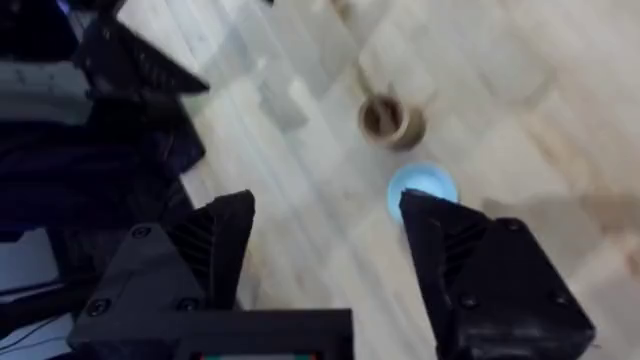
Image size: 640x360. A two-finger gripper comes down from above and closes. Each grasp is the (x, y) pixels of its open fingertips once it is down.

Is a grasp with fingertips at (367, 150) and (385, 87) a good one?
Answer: Yes

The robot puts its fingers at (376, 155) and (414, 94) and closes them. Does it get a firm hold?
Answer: Yes

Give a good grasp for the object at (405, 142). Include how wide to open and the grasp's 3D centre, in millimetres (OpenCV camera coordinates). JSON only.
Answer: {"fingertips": [[377, 153], [406, 92]], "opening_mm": 76, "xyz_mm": [77, -59, 418]}

